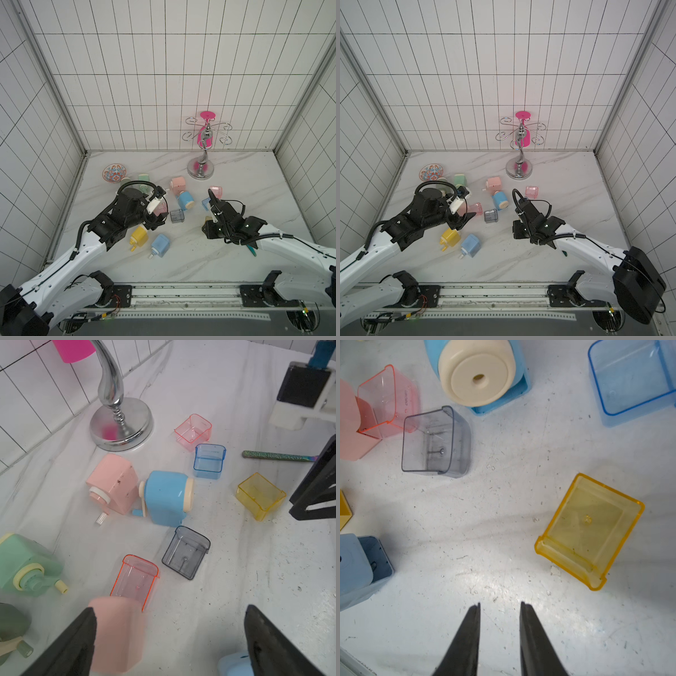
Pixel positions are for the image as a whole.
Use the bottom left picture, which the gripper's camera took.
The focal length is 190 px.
For a straight-on approach to the sharpener located at (115,635), what lateral and vertical repositioning does the gripper need first?
[1] 4.7 cm right / 11.0 cm up [2] 4.7 cm right / 11.0 cm down [3] 4.7 cm left / 11.0 cm up [4] 4.7 cm left / 11.0 cm down
[4] 4.7 cm left / 11.0 cm down
To center the gripper on the chrome stand located at (121,424), go left or right?
[1] right [2] left
[2] left
In gripper-forward terms, how far away is the sharpener located at (115,635) from the tips?
[1] 47.2 cm [2] 11.3 cm [3] 5.6 cm [4] 23.1 cm
[3] 5.6 cm
